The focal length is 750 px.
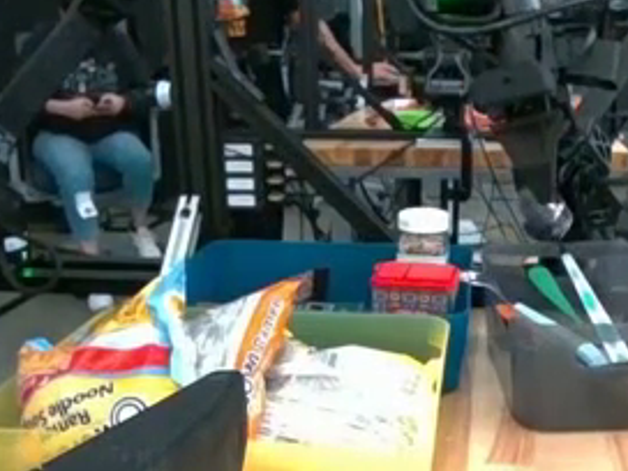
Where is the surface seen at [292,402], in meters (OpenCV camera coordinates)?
(-0.010, 0.082, 0.372)

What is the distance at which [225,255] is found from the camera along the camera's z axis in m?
0.725

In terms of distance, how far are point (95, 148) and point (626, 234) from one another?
2875 millimetres

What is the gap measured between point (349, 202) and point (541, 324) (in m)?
0.306

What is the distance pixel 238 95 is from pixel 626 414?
0.459 meters

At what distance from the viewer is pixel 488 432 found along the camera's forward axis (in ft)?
1.629

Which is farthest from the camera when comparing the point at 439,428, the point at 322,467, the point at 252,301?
the point at 439,428

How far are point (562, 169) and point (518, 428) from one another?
24.5 centimetres

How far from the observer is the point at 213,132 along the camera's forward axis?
29.83 inches

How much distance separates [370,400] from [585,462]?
0.173 metres

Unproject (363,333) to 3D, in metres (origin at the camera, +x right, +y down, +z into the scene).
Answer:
(0.037, 0.070, 0.537)

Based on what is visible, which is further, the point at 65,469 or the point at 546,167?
the point at 546,167

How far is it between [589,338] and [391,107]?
1834mm

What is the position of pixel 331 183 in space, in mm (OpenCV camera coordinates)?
(20, -50, 752)

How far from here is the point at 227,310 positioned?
41.4 cm

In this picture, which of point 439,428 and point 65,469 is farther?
point 439,428

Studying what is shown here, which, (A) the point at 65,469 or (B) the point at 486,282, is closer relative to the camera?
(A) the point at 65,469

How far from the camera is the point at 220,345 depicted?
38.5cm

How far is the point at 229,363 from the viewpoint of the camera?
0.371 meters

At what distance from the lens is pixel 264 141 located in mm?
764

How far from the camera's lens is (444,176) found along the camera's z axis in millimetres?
1798

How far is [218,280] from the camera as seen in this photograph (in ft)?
2.396

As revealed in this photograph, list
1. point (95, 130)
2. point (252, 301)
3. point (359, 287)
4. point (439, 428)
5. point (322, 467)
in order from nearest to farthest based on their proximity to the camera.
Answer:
1. point (322, 467)
2. point (252, 301)
3. point (439, 428)
4. point (359, 287)
5. point (95, 130)
